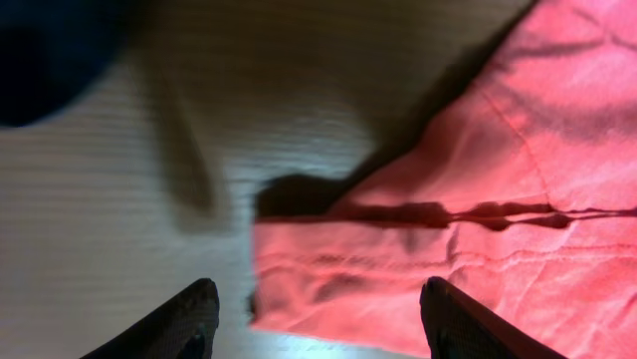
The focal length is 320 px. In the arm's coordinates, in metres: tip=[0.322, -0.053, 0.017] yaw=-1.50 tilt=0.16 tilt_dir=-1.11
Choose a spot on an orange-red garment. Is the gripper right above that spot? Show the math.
Orange-red garment: at (499, 212)
Where the gripper would land: (307, 247)
Error right in the image ~ 0.077 m
Error up in the image ~ 0.008 m
Image right, in the arm's axes = (cos(yaw), sin(yaw)) = (cos(-1.50), sin(-1.50)) = (0.071, -0.997)
Image up, in the arm's axes = (-sin(yaw), cos(yaw)) = (0.997, 0.071)
Move = error right * image right + error up * image up = 0.077 * (0.071, -0.997) + 0.008 * (0.997, 0.071) = (0.013, -0.076) m
Target = tip + move = (0.322, -0.053) + (0.013, -0.076) = (0.335, -0.129) m
Distance to move = sqrt(0.013**2 + (-0.076)**2) = 0.077 m
Lined up (within 0.02 m)? 0.077 >= 0.02, so no
